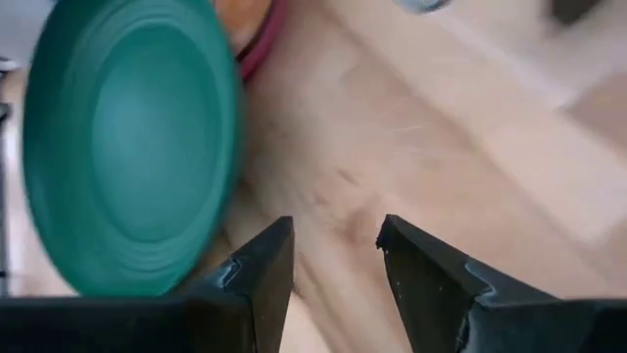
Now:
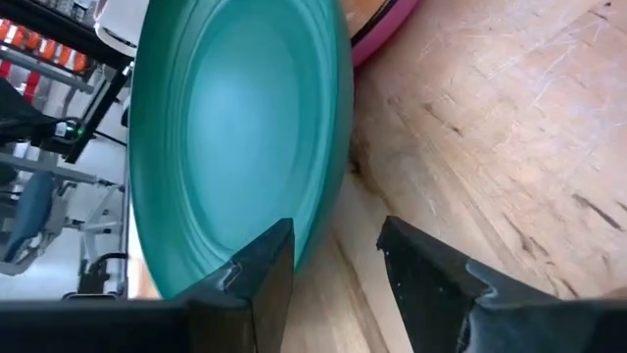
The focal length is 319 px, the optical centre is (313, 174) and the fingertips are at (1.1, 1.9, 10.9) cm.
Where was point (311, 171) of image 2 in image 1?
[215, 167]
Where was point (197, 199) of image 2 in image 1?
[105, 200]
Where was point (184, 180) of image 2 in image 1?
[90, 183]
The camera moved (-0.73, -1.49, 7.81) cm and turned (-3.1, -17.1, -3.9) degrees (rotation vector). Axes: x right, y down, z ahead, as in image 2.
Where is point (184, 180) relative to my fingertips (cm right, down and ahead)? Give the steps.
Match in image 1: (90, 183)
Lens distortion: small, but there's too little parallax to triangulate reliably
Depth ~ 24.2 cm
Right of the camera = (x - centre x) * depth / focal length = (184 - 313) * 24.2 / 319 = -9.8 cm
Down from the camera = (y - centre y) * depth / focal length = (180 - 174) * 24.2 / 319 = 0.5 cm
Offset = (right, down, depth) - fingertips = (-9.8, 0.5, 24.2) - (1.1, 1.9, 10.9) = (-10.9, -1.4, 13.3) cm
Is that point where the fingertips would close? no
